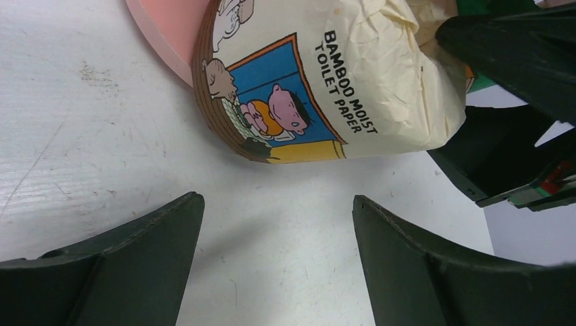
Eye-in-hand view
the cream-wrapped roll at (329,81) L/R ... right
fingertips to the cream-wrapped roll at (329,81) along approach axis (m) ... 0.010
